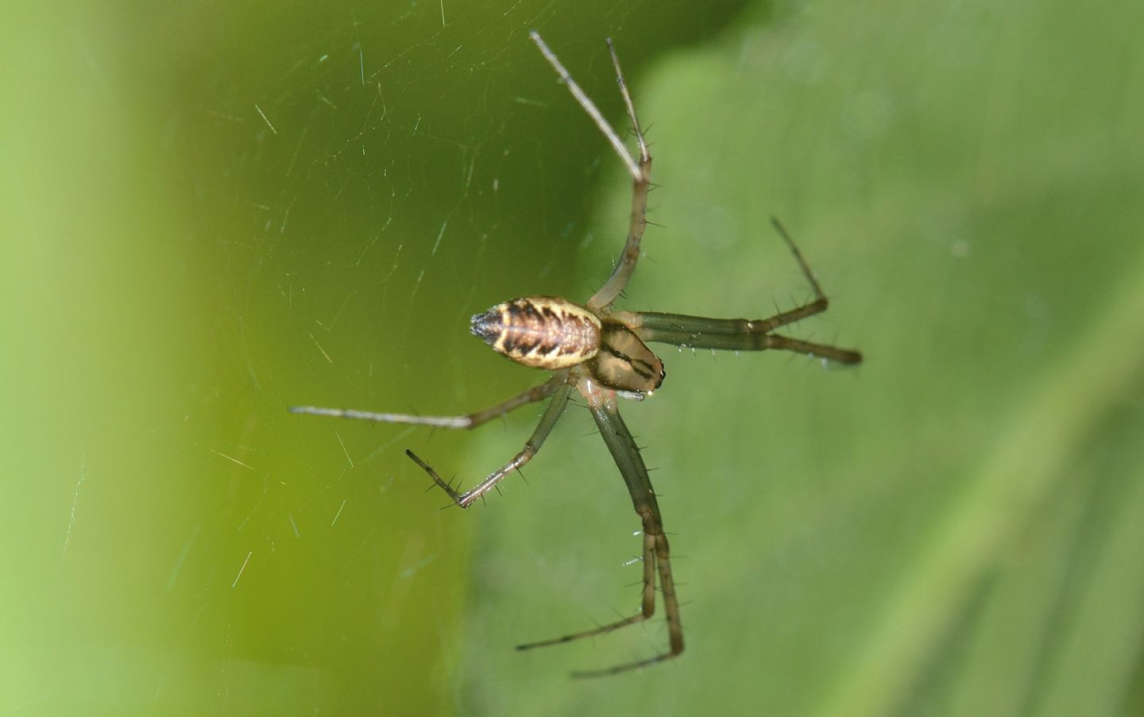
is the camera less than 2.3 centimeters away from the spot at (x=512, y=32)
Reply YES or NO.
NO
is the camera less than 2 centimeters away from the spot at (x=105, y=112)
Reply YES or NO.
NO
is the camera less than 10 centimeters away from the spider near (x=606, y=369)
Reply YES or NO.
YES
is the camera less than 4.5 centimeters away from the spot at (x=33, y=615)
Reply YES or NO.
YES
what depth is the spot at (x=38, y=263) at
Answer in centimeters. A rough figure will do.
4 centimeters
